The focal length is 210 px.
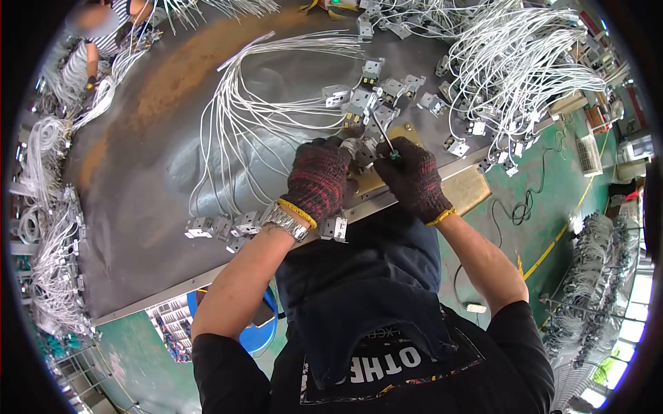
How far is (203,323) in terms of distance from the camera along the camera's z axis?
203mm

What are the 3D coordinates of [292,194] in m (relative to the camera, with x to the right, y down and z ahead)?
(-0.056, -0.021, 0.268)

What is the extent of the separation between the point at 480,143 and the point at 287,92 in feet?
1.49

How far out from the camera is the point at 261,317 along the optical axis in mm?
528

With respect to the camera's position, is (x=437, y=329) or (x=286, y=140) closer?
(x=437, y=329)

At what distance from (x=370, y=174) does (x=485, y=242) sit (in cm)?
23.3

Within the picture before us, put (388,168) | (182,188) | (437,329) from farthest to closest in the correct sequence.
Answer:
1. (182,188)
2. (388,168)
3. (437,329)

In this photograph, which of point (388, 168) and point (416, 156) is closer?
point (416, 156)

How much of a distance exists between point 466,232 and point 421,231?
0.18 m

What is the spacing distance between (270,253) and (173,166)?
359mm

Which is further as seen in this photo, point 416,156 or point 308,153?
point 308,153

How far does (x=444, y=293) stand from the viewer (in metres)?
1.16

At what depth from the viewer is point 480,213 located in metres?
1.13

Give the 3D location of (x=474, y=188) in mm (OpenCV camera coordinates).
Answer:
(865, -146, 1125)

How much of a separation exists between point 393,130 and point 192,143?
1.424 ft

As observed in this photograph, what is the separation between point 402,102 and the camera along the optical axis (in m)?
0.41

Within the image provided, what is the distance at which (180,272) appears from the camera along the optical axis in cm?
36.1

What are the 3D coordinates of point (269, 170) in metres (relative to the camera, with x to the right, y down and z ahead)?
(-0.123, -0.075, 0.374)

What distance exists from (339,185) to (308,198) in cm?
4.7

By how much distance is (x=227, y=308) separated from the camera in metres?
0.22

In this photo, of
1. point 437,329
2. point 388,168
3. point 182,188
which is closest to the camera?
point 437,329

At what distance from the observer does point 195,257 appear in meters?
0.36

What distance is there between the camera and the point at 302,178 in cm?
27.6
